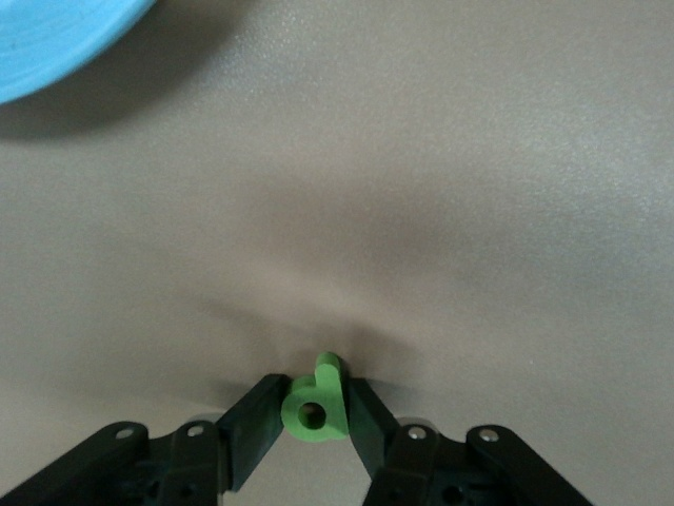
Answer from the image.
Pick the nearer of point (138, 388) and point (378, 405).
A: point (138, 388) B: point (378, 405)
B
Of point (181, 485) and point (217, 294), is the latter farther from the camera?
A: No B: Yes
B
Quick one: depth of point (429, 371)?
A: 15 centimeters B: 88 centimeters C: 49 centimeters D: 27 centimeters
A
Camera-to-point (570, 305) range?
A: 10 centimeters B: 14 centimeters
B
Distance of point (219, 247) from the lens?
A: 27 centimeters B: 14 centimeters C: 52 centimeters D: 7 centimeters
B
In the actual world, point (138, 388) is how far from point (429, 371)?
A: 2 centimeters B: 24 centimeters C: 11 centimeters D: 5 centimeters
C
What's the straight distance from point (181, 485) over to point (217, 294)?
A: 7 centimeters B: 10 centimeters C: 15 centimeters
A
